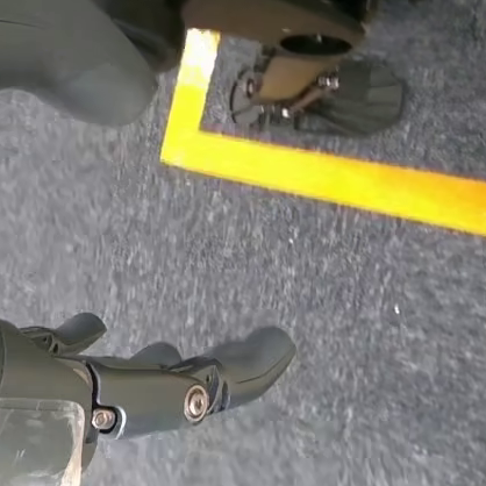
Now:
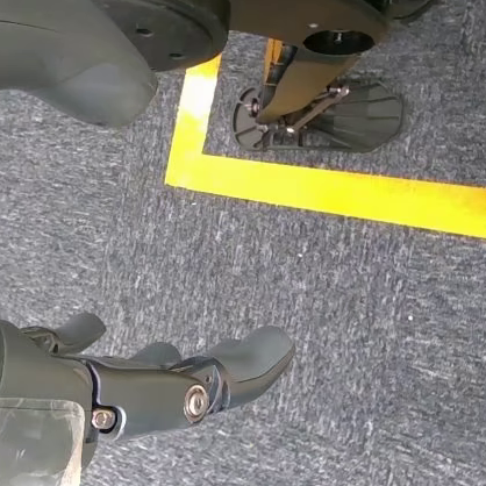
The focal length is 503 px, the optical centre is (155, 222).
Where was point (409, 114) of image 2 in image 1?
[410, 100]
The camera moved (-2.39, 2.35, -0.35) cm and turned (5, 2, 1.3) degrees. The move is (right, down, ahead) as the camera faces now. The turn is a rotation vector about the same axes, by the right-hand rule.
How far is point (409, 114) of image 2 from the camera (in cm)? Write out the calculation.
In image 1: (410, 100)
Lens distortion: small
Without the rotation = (410, 100) rotated by (-5, -2, -1.3) degrees = (382, 142)
Disparity in y = 142 − 114 = 28 px
Pixels from centre = 142 − 222 = -80 px
Depth = (focal length × move down − pixels from centre × move ahead) / disparity = (503 × 2.35 − (-80) × (-0.35)) / 28 = (1182.05 − 28) / 28 = 1154.05 / 28 = 41.2 cm
